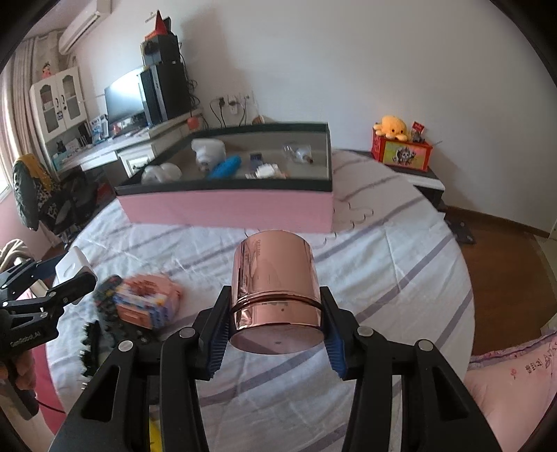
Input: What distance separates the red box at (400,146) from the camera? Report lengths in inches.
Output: 35.2 in.
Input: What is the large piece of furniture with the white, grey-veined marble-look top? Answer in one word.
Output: Table
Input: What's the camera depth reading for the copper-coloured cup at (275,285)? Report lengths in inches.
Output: 3.6 in.
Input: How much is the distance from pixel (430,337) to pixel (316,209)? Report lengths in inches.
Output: 5.7 in.
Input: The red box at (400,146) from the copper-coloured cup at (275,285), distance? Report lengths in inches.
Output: 45.2 in.
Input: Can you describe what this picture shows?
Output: A black gripper holds a shiny copper-coloured, cup-like object over a white marble-patterned table, with an open box of assorted items behind it, another black gripper at the left, and a room with a desk and a red box in the background.
